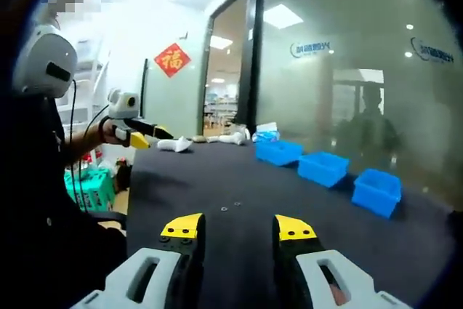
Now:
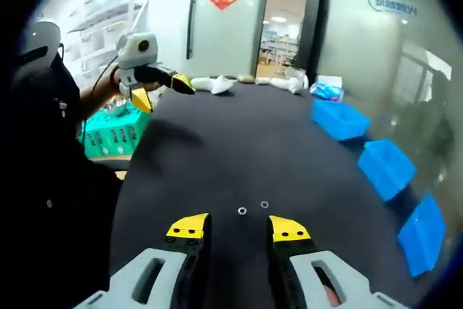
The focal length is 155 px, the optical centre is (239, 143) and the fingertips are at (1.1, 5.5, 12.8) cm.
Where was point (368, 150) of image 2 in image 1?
[304, 161]
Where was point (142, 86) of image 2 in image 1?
[136, 131]
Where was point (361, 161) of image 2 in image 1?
[301, 170]
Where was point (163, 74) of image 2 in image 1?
[146, 125]
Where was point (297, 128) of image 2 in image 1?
[249, 165]
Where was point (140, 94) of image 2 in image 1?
[139, 135]
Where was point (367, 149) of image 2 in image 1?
[302, 160]
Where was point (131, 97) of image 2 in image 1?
[128, 139]
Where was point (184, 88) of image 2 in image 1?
[167, 135]
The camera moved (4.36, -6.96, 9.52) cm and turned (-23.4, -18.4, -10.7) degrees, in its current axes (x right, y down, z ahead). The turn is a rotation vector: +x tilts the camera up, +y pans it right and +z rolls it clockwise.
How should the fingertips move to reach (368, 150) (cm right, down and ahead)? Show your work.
Same point in image 1: (304, 161)
Lens distortion: noticeable, but triangulation still works here
Corrected for the turn = (304, 161) rotated by (23.4, 18.4, 10.7) degrees = (378, 114)
Parallax in y = 114 − 150 = -36 px
Pixels from centre = 114 − 143 = -29 px
Depth = (focal length × move down − pixels from centre × move ahead) / parallax = (155 × (-6.96) − (-29) × 9.52) / (-36) = (-1078.8 − (-276.08)) / (-36) = -802.72 / (-36) = 22.3 cm
Right of the camera ≈ 25.2 cm
Down from the camera ≈ 1.2 cm
Offset = (right, down, depth) − fingertips = (25.2, 1.2, 22.3) − (1.1, 5.5, 12.8) = (24.1, -4.3, 9.5) cm
Is that point where the fingertips would close? no
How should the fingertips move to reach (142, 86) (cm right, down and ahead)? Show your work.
Same point in image 1: (136, 131)
Lens distortion: noticeable, but triangulation still works here
Corrected for the turn = (136, 131) rotated by (23.4, 18.4, 10.7) degrees = (198, 53)
Parallax in x = 198 − 142 = 56 px
Pixels from centre = 198 − 239 = -41 px
Depth = (focal length × move right − pixels from centre × move ahead) / parallax = (155 × 4.36 − (-41) × 9.52) / 56 = (675.8 − (-390.32)) / 56 = 1066.12 / 56 = 19.0 cm
Right of the camera ≈ -14.8 cm
Down from the camera ≈ -8.9 cm
Offset = (right, down, depth) − fingertips = (-14.8, -8.9, 19.0) − (1.1, 5.5, 12.8) = (-15.9, -14.4, 6.2) cm
Is that point where the fingertips would close? no
